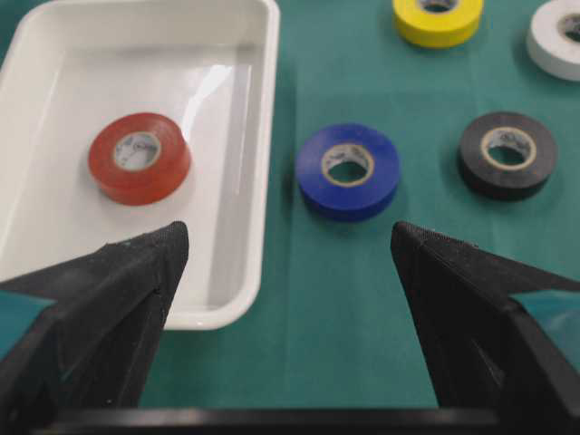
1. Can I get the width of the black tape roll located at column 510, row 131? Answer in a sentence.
In reality, the black tape roll located at column 510, row 131 is 6.6 cm wide.
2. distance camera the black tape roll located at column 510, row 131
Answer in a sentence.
The depth of the black tape roll located at column 510, row 131 is 41.5 cm.
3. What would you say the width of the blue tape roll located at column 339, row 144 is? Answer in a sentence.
The blue tape roll located at column 339, row 144 is roughly 7.4 cm across.
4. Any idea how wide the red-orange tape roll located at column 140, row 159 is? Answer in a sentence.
A gripper closing on the red-orange tape roll located at column 140, row 159 needs an opening of about 7.1 cm.
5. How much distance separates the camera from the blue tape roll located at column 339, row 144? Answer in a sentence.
The distance between the lens and the blue tape roll located at column 339, row 144 is 42.5 cm.
